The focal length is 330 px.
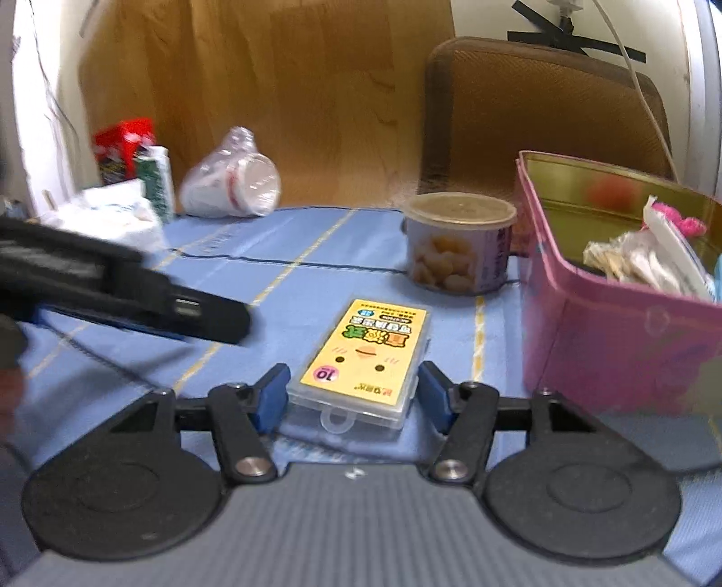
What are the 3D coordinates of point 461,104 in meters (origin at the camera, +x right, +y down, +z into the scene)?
(0.139, -0.238, 0.366)

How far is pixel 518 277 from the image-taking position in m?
0.238

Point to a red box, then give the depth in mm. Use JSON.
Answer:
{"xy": [122, 144], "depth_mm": 411}

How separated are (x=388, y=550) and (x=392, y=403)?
0.262 feet

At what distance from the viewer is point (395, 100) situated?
0.412 metres

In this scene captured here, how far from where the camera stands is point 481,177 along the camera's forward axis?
393 millimetres

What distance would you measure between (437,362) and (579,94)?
39.7cm

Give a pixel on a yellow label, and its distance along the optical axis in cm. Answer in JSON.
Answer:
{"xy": [366, 356], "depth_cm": 13.7}

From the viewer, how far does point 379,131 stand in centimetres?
44.0

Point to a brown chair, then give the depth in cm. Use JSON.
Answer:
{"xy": [541, 113], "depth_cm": 33.0}

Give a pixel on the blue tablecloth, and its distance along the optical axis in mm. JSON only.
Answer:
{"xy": [317, 272], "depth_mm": 275}

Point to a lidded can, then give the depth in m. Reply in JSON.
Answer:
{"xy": [460, 243], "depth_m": 0.210}

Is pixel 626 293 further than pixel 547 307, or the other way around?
pixel 547 307

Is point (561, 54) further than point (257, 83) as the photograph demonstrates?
No

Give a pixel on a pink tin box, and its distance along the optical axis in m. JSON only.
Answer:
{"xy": [622, 289], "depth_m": 0.096}

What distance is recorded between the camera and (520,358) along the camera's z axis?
0.166 metres

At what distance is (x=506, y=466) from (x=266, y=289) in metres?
0.229

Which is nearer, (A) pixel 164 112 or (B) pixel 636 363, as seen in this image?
(B) pixel 636 363

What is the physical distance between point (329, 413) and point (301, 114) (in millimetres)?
456

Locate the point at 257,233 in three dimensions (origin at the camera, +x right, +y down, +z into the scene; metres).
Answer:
(-0.111, -0.068, 0.379)

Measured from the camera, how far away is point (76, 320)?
233mm

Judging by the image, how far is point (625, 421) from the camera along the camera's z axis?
0.115 meters

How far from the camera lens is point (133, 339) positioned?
208 mm
